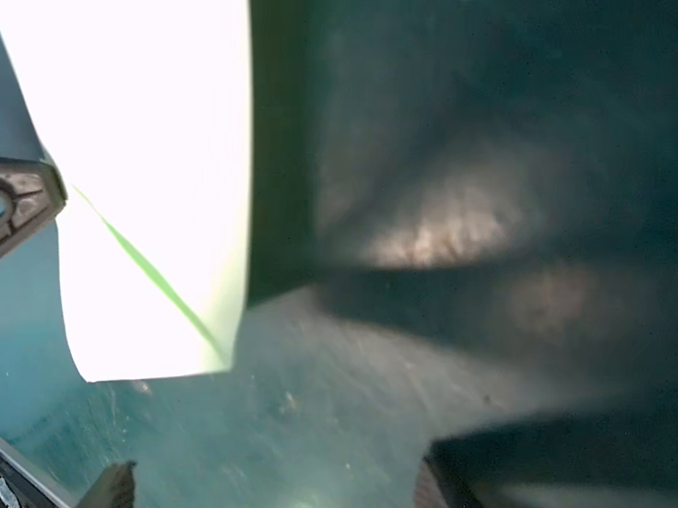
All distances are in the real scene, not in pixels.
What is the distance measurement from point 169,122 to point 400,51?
52 millimetres

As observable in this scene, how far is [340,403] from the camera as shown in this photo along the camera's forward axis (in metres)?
0.11

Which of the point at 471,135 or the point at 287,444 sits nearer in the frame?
the point at 471,135

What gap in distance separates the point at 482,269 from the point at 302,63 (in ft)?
0.13

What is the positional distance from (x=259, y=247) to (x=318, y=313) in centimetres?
1.7

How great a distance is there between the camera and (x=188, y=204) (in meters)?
0.11

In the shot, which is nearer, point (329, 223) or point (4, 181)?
point (329, 223)

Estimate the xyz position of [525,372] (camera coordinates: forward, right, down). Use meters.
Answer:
(0.080, 0.026, 0.016)

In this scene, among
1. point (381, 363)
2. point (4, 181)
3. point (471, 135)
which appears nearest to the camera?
point (471, 135)

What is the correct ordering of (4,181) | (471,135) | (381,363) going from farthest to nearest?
1. (4,181)
2. (381,363)
3. (471,135)

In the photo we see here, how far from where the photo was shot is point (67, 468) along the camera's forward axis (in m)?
0.29

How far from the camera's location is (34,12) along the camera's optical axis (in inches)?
4.03

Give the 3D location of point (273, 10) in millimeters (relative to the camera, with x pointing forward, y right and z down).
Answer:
(73, -11, -36)

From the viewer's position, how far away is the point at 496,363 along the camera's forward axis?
82 mm

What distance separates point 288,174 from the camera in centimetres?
8.7

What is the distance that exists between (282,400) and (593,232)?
79mm

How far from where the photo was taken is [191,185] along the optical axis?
103 millimetres

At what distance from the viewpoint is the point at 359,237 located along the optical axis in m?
0.09

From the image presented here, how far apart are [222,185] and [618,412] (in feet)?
0.24

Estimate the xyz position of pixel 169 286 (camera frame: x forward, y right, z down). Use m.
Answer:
(0.127, -0.046, 0.008)

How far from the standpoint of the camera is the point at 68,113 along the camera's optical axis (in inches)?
4.58

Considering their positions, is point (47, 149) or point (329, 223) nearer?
point (329, 223)

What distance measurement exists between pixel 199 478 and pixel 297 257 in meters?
0.11
